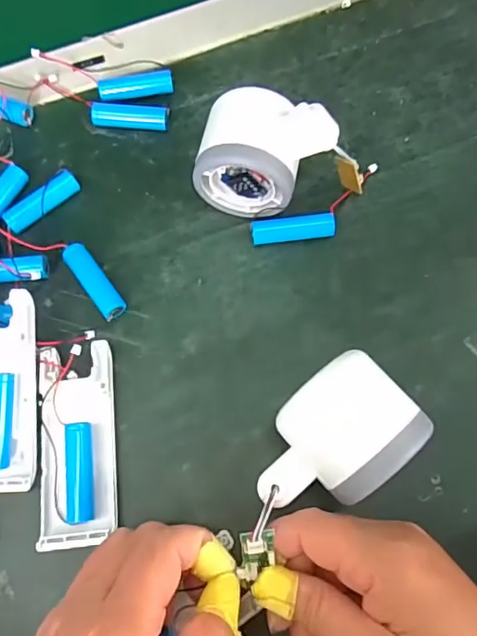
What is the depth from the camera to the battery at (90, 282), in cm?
30.5
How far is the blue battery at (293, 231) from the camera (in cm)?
31.4
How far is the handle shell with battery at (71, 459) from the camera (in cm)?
27.5
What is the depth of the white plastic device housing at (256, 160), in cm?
30.2
